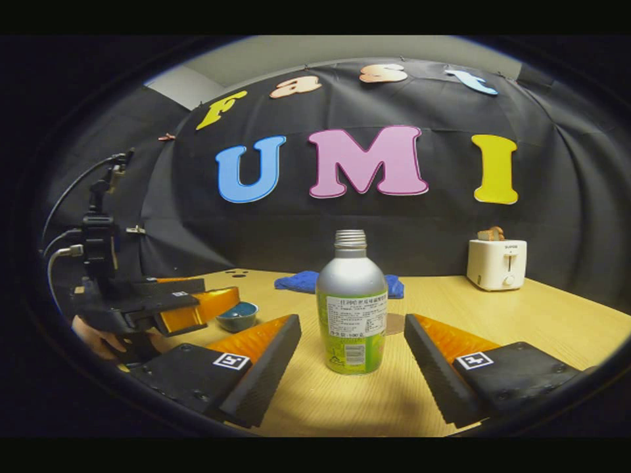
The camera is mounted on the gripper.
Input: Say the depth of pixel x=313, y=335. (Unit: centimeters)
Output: 27.7 cm
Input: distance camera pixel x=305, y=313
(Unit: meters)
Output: 0.365 m
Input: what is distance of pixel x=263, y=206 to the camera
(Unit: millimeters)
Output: 673 mm
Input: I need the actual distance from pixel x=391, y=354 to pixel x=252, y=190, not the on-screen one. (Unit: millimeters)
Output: 653 mm
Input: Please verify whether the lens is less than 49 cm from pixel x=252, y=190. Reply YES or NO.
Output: NO
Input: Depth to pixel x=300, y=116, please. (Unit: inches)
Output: 22.6 in
